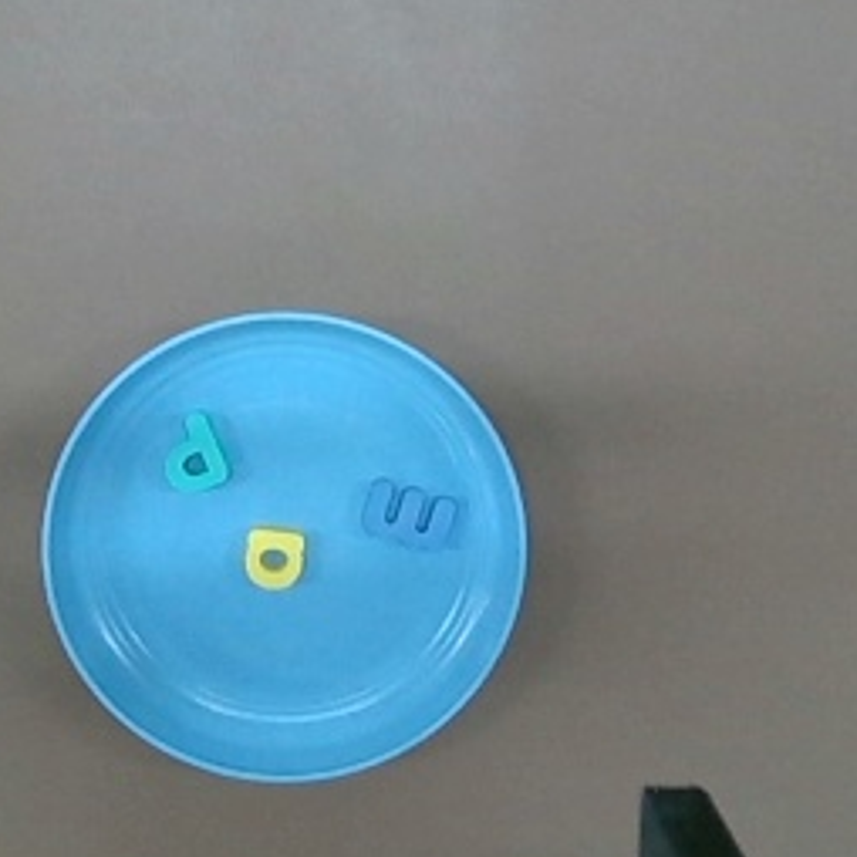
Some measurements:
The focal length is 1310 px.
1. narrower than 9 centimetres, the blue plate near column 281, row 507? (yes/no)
no
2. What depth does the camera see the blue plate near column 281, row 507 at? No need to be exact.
~55 centimetres
